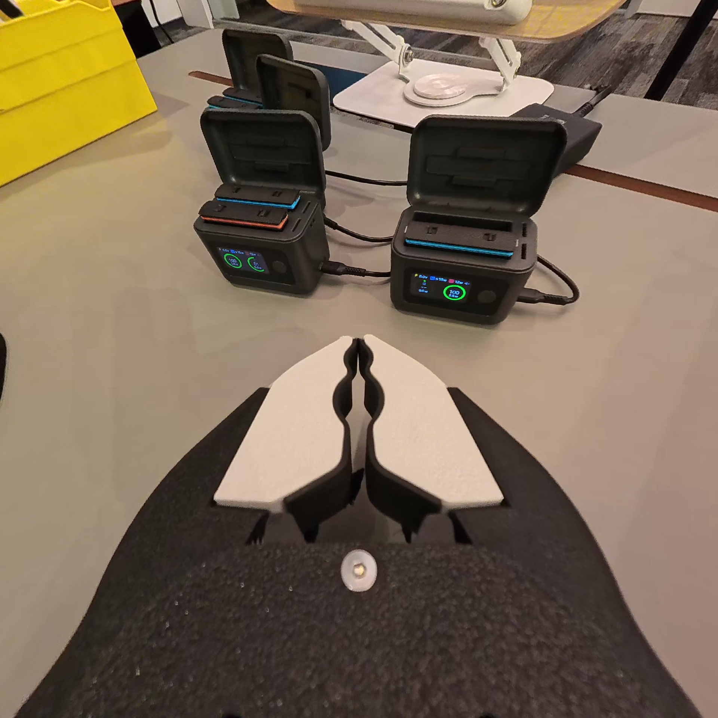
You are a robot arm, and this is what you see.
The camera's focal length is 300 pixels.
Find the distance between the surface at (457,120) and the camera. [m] 0.152 meters
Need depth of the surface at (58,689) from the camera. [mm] 41 millimeters
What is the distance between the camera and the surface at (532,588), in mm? 47 millimeters
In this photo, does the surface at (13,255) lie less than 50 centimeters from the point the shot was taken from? Yes
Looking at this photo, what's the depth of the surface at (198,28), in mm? 3068 millimeters
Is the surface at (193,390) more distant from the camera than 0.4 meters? No
